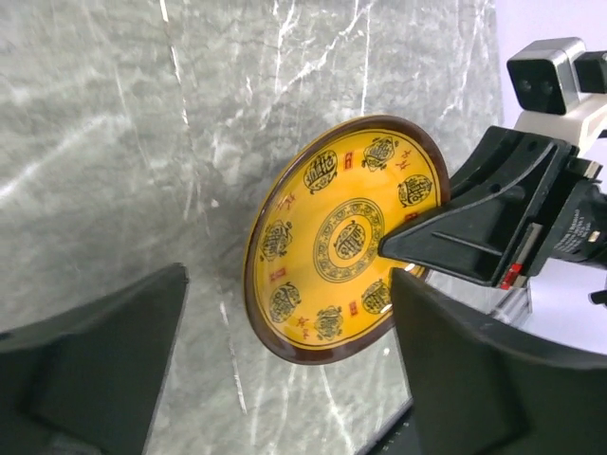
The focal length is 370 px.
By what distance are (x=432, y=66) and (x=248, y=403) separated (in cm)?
42.4

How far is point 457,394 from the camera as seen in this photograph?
3.31 inches

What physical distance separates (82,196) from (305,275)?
0.413 feet

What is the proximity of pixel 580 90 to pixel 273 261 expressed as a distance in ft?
0.720

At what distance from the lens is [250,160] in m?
0.262

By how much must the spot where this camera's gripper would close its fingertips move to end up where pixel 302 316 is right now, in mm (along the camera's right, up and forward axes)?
(6, -33, 71)

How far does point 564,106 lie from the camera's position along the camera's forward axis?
0.236 m

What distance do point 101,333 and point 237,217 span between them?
170mm

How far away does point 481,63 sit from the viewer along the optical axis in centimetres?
56.4

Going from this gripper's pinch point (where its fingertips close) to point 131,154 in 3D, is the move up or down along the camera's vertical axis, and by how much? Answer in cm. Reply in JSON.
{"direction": "up", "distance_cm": 5.9}

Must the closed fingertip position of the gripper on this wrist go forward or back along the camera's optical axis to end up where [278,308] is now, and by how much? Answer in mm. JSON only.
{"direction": "forward", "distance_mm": 57}

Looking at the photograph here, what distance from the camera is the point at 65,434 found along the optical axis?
7.6cm

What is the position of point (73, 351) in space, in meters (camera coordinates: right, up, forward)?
(-0.047, -0.025, 0.076)

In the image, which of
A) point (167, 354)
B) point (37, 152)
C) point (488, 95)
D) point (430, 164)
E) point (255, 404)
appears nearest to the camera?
point (167, 354)

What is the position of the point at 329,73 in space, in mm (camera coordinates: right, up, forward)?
(24, 135, 319)

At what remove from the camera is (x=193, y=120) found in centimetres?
23.1

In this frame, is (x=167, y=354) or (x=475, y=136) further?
(x=475, y=136)

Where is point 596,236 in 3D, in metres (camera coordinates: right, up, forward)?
(0.200, -0.004, 0.250)

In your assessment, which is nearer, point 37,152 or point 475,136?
point 37,152

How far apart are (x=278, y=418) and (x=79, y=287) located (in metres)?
0.175

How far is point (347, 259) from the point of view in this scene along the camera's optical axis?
23.3 centimetres

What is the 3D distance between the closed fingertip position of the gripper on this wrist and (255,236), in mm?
31

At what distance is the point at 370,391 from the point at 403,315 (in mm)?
269

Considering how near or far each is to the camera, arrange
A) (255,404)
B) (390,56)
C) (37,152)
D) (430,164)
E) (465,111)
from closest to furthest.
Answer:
(37,152)
(430,164)
(255,404)
(390,56)
(465,111)

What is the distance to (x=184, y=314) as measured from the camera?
0.744 feet

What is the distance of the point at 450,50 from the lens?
1.594 feet
